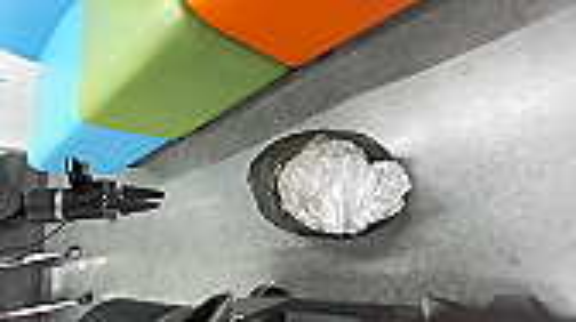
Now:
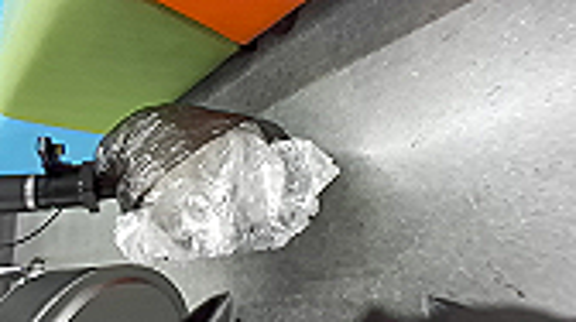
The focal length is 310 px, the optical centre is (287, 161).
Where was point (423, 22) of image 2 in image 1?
[443, 58]
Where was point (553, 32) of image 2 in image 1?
[542, 75]
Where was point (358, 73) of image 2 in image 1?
[390, 94]
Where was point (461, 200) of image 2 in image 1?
[472, 195]
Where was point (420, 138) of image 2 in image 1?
[440, 148]
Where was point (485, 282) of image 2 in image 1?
[488, 254]
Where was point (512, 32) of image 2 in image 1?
[512, 72]
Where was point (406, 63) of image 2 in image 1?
[430, 89]
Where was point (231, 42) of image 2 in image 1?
[283, 66]
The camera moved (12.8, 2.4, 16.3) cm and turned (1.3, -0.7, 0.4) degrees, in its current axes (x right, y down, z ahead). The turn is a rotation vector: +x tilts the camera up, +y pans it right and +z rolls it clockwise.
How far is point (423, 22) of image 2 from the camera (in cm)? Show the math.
In image 1: (443, 58)
Lens distortion: small
Corrected for the turn = (443, 58) rotated by (-1.3, 0.7, -0.4) degrees = (446, 64)
Shift in y = 64 - 22 = 42 px
Pixels from centre = 64 - 161 = -97 px
Depth = (focal length * move down - pixels from centre * move ahead) / shift = (310 * 2.4 - (-97) * 16.3) / 42 = (744 - (-1581.1)) / 42 = 2325.1 / 42 = 55.4 cm
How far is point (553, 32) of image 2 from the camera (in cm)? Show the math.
In image 1: (542, 75)
Lens distortion: small
Corrected for the turn = (542, 75) rotated by (-1.3, 0.7, -0.4) degrees = (546, 80)
Shift in y = 80 - 32 = 48 px
Pixels from centre = 80 - 161 = -81 px
Depth = (focal length * move down - pixels from centre * move ahead) / shift = (310 * 2.4 - (-81) * 16.3) / 48 = (744 - (-1320.3)) / 48 = 2064.3 / 48 = 43.0 cm
